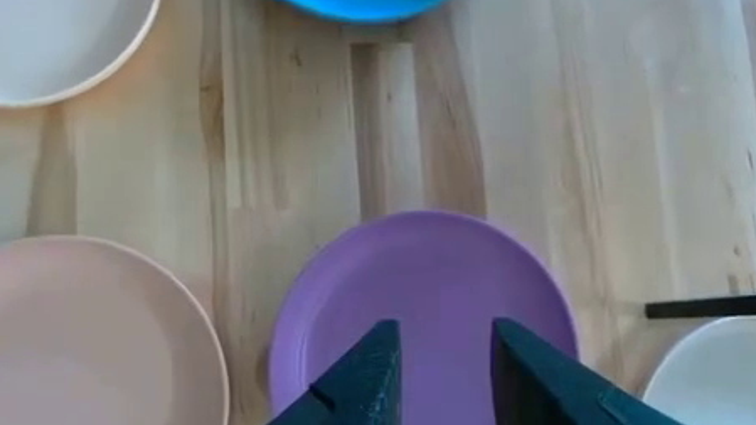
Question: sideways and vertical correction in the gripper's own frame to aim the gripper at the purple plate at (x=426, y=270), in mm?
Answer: Shift 9 mm right and 86 mm down.

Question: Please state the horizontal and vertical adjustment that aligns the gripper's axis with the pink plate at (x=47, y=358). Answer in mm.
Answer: Go 225 mm left and 123 mm down.

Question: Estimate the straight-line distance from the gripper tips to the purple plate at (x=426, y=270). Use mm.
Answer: Approximately 257 mm.

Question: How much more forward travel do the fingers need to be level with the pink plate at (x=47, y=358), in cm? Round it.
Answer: Approximately 19 cm.

